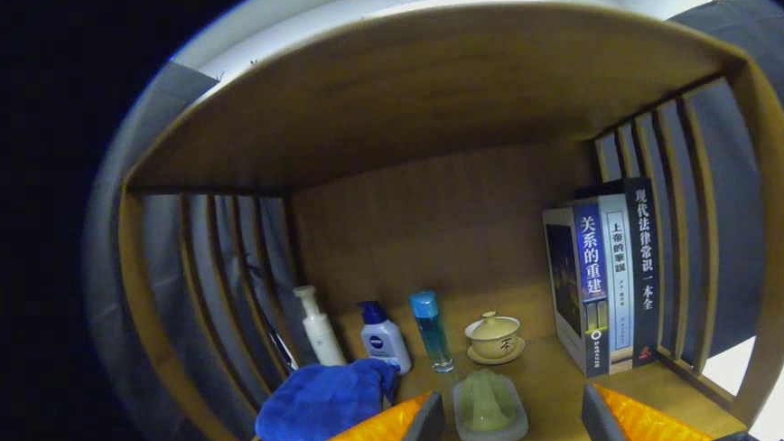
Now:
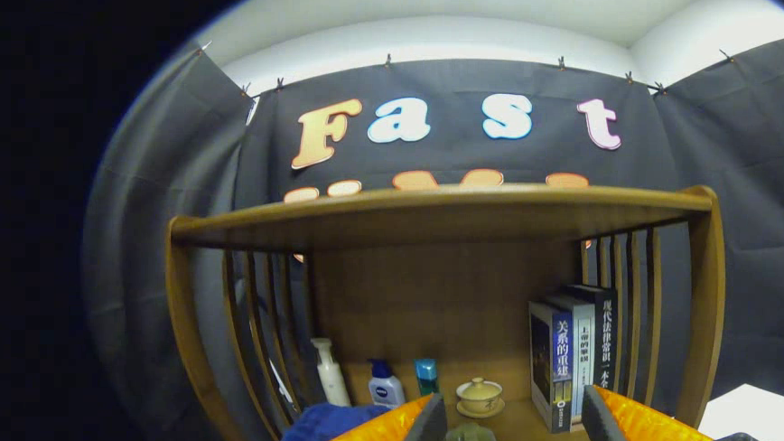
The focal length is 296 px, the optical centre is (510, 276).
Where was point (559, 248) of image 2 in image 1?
[570, 150]
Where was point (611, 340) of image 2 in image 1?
[652, 242]
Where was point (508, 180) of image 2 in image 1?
hidden
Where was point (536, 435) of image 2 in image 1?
[566, 382]
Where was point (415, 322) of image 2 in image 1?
[409, 253]
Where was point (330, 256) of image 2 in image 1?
[309, 193]
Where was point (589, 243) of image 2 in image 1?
[605, 139]
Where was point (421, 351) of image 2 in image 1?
[418, 286]
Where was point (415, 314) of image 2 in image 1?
[408, 244]
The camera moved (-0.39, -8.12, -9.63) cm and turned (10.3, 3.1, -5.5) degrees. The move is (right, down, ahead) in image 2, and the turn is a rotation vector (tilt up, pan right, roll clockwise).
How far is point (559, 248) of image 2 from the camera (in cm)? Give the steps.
Same point in image 1: (570, 150)
Lens distortion: too large to triangulate
Depth ~ 59.9 cm
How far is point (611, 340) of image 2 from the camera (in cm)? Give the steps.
Same point in image 1: (652, 242)
Lens distortion: too large to triangulate
Depth ~ 42.6 cm
